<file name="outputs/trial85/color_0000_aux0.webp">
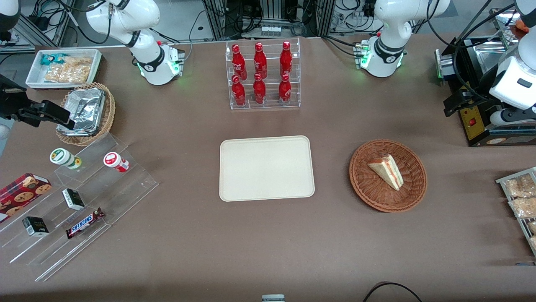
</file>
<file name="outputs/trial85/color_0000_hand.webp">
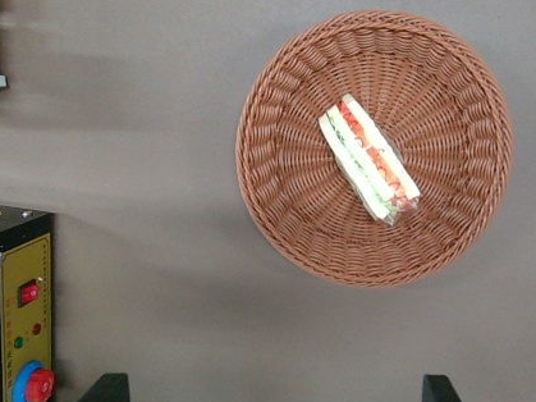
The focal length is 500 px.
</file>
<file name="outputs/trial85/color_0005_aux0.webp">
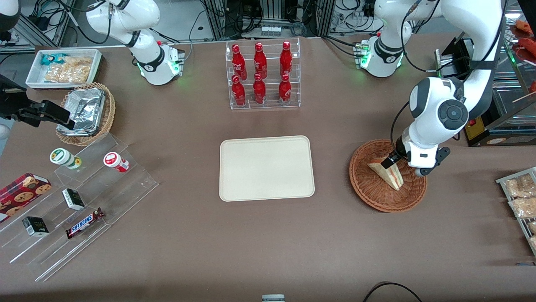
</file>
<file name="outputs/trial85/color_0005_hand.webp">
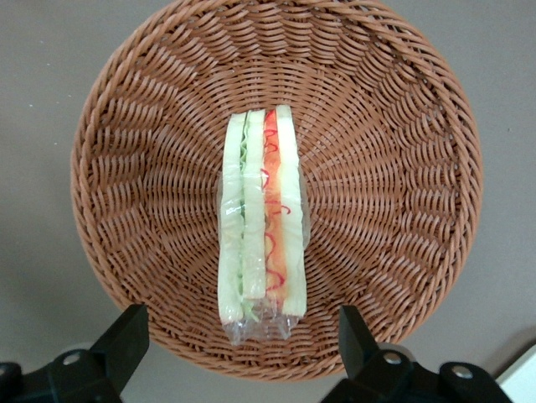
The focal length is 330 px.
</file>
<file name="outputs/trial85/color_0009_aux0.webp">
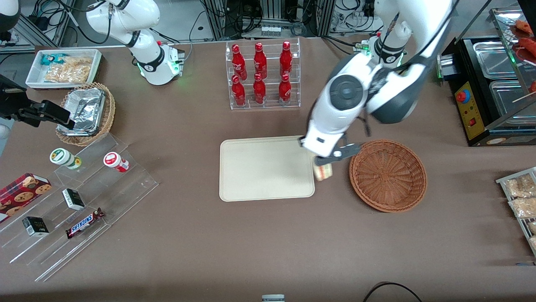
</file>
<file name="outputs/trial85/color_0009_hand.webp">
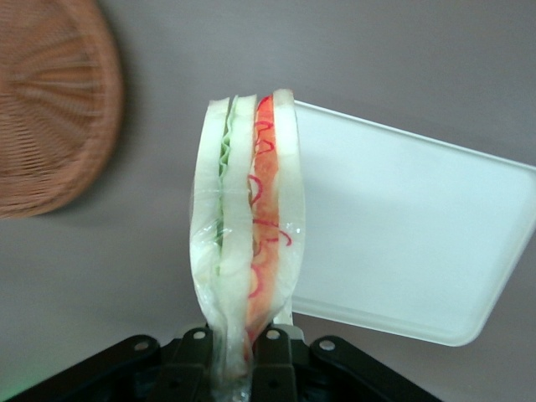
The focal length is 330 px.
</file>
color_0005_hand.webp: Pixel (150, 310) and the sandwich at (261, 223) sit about 13.7 cm from each other.
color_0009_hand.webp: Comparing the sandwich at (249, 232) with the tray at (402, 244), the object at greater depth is the tray.
